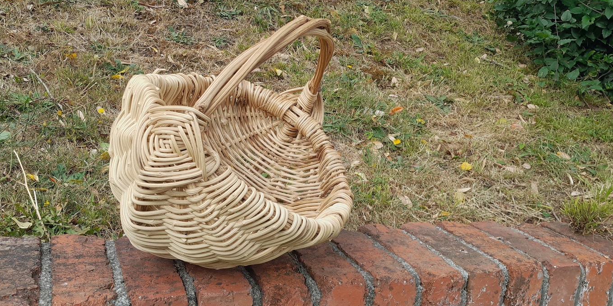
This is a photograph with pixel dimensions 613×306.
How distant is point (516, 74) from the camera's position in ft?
10.4

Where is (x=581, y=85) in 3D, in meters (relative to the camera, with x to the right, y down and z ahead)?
(1.78, -0.44, 3.05)

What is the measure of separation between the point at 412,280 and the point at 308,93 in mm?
697

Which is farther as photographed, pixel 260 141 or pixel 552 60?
pixel 552 60

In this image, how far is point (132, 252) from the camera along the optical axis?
1.24 meters

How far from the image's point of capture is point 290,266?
126 centimetres

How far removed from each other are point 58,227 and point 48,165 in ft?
1.14

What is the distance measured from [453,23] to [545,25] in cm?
71

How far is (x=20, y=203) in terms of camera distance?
5.06 feet

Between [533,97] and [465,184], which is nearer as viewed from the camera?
[465,184]

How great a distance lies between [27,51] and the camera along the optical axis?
2369 millimetres

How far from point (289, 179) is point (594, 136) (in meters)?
2.01

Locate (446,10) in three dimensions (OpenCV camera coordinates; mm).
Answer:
(1170, -1198, 3916)

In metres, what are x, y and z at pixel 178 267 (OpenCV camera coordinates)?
(-0.32, 0.28, 1.17)

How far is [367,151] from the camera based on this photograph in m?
2.25

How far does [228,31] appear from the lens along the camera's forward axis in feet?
9.82

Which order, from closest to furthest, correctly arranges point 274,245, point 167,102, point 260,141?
1. point 274,245
2. point 167,102
3. point 260,141

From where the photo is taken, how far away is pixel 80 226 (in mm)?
1526

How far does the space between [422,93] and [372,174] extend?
0.97 m

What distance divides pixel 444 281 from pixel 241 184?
0.69m

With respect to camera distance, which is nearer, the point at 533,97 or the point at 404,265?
the point at 404,265

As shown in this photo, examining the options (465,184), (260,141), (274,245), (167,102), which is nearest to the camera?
(274,245)

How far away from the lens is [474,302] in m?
1.40
